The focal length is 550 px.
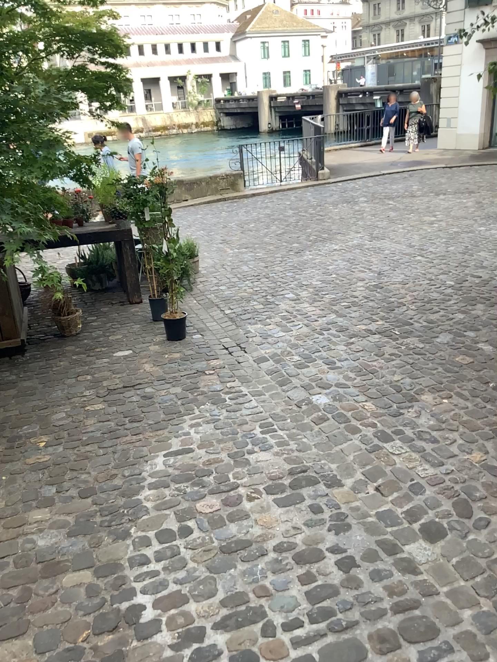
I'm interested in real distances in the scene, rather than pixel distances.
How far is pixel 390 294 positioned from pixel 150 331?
2.14 meters

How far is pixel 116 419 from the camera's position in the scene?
3186mm

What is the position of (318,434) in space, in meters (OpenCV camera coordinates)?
(0.37, 0.58, 2.87)

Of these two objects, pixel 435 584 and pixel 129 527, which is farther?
pixel 129 527

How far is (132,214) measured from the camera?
15.1 feet

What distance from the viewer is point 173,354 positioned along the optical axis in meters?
4.10

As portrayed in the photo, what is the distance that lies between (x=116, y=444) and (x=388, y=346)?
200cm

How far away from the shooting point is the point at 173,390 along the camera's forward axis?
3518mm

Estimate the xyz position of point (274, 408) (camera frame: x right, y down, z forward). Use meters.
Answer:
(0.16, 0.49, 3.18)

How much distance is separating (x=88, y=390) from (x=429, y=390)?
213cm

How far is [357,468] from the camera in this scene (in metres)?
2.56

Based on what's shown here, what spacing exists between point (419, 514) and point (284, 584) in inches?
25.6

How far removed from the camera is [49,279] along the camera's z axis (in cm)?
273

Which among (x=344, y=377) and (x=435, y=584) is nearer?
(x=435, y=584)

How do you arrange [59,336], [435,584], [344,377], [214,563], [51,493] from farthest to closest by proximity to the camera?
[59,336] > [344,377] > [51,493] > [214,563] > [435,584]

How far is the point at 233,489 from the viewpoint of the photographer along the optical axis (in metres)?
2.47

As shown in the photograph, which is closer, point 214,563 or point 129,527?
point 214,563

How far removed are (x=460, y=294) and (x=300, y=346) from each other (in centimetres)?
168

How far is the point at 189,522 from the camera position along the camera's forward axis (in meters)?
2.27

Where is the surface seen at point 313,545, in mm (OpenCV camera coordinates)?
(250, 845, 2102)

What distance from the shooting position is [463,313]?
4.36m

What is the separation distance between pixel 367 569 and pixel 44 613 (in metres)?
1.13

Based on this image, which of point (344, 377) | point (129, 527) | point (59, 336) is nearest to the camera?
point (129, 527)
